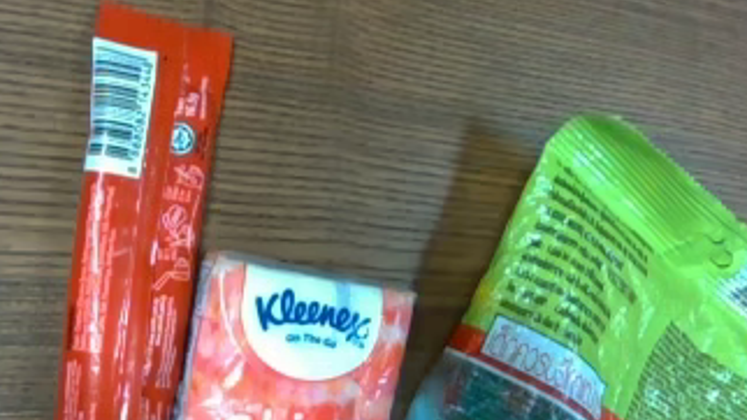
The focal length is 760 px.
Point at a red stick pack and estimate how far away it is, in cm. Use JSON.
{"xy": [163, 61], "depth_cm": 18.8}
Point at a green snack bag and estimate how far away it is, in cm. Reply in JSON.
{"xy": [597, 390], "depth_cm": 22.2}
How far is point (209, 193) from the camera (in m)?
0.20
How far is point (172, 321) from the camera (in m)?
0.19
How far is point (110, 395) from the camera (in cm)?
18.1
